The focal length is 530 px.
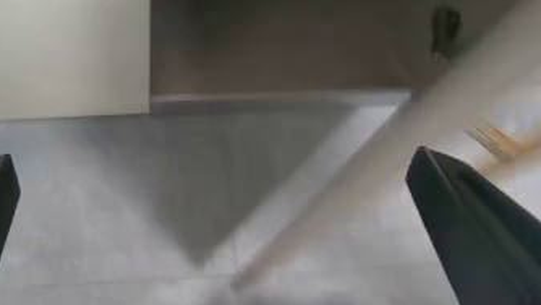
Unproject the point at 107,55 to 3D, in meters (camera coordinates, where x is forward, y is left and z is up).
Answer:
(0.560, 0.179, 0.105)

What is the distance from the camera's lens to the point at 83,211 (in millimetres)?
756

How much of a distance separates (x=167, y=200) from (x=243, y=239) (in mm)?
130

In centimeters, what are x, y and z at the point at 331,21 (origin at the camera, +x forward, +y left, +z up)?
(76.9, -7.9, 17.9)

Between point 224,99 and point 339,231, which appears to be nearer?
point 224,99

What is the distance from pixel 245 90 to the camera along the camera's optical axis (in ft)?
2.34

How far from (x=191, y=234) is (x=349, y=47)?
1.141ft

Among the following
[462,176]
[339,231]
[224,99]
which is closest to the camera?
[462,176]

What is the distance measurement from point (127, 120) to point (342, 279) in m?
0.41

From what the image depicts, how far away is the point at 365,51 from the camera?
2.510 feet

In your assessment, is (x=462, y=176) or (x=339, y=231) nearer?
(x=462, y=176)

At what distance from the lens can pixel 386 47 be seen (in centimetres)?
77.5

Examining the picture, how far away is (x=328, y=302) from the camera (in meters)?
0.80

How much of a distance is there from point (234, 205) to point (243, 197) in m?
0.02

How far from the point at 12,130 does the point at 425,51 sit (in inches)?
23.84

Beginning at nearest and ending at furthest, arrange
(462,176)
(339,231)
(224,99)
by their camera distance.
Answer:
(462,176) → (224,99) → (339,231)

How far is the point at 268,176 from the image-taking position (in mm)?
832

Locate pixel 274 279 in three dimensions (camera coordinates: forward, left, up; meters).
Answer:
(0.790, -0.003, -0.192)

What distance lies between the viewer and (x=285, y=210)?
82.5 centimetres

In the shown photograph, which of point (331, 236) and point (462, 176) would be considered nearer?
point (462, 176)

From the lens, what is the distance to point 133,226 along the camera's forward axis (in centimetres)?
76.6

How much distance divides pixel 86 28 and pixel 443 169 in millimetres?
455

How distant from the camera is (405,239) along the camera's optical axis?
0.86m
